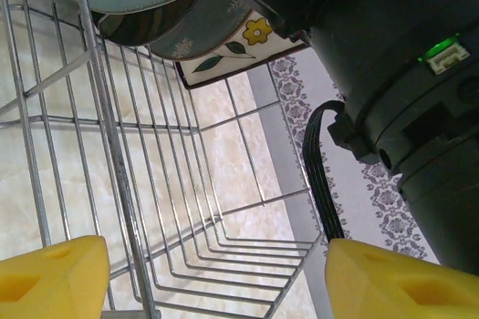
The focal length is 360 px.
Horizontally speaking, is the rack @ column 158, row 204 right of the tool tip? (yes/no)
no
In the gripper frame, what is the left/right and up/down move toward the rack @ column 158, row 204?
5.8 cm left, 15.5 cm down
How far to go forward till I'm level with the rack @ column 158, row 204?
21.4 cm
